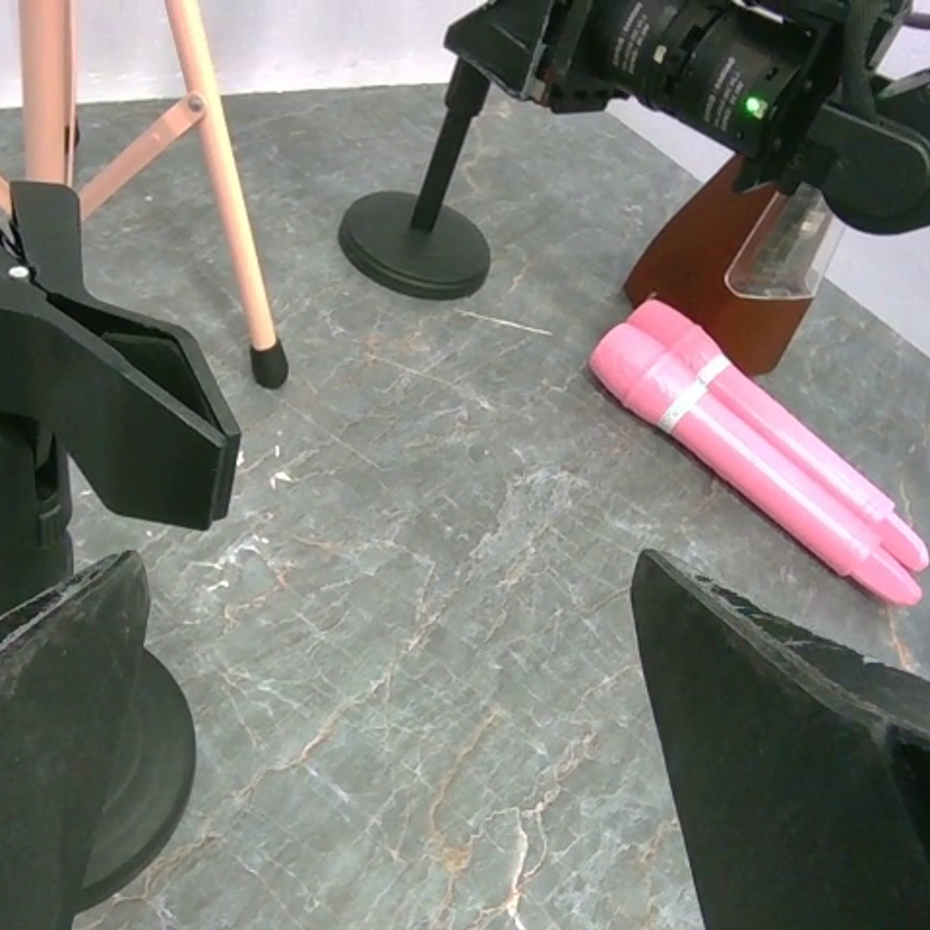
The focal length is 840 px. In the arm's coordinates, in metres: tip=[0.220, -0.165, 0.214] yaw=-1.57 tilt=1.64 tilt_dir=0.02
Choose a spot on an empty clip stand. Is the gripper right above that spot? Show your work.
Empty clip stand: at (31, 371)
Where the gripper would land: (247, 909)
Gap right in the picture: about -0.067 m
Gap up in the picture: about 0.024 m
Picture right, in the arm's axes = (cos(yaw), sin(yaw)) = (cos(-1.57), sin(-1.57)) = (0.001, -1.000)
Picture up, in the arm's axes = (-sin(yaw), cos(yaw)) = (1.000, 0.001)
Move = gap right * picture right + gap up * picture up = -0.067 * (0.001, -1.000) + 0.024 * (1.000, 0.001) = (0.024, 0.067) m
Target = tip + move = (0.220, -0.165) + (0.024, 0.067) = (0.244, -0.098) m
Length of the move = sqrt(0.024^2 + 0.067^2) = 0.071 m
Lined up (within 0.02 m)? 0.071 >= 0.02, so no
